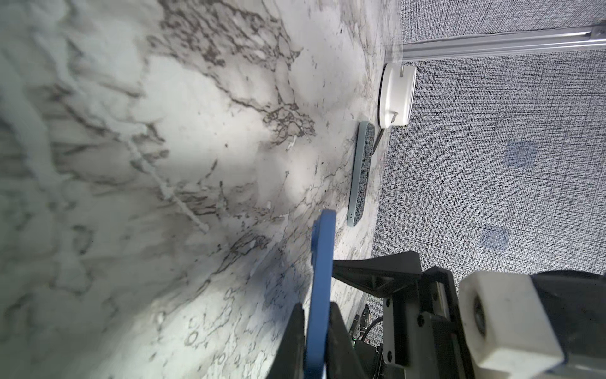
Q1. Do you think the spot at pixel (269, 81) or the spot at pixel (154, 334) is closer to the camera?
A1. the spot at pixel (154, 334)

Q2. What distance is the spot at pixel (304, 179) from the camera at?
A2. ~17.2 centimeters

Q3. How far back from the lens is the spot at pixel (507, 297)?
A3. ~8.7 centimeters

